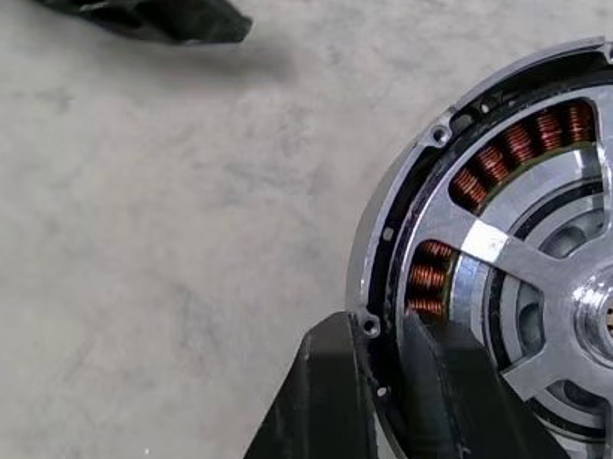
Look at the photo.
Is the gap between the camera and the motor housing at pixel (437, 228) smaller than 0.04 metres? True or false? false
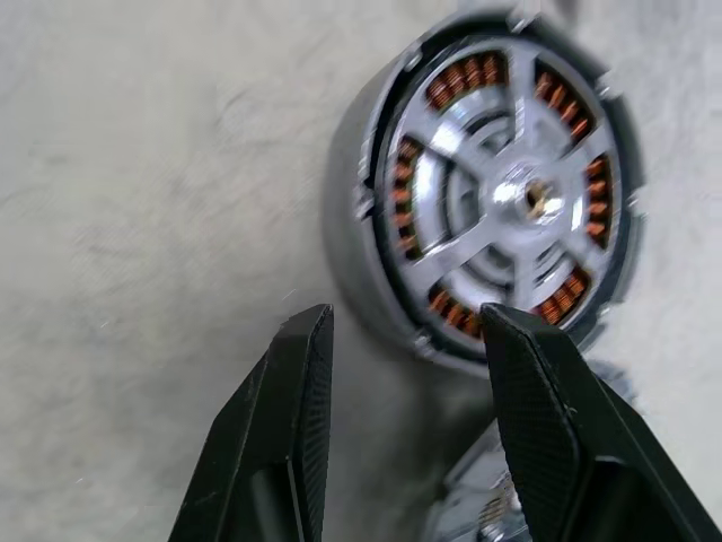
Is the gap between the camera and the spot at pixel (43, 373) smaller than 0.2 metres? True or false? true
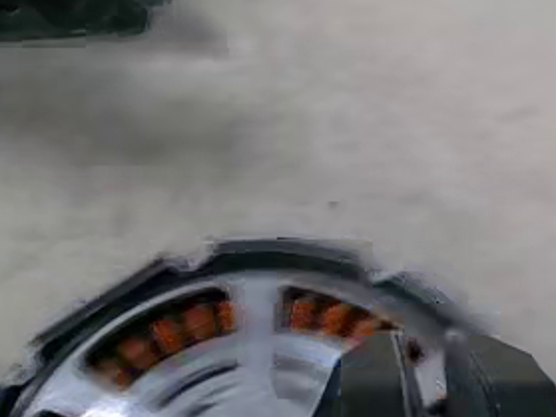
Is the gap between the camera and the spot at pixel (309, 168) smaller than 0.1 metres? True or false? false
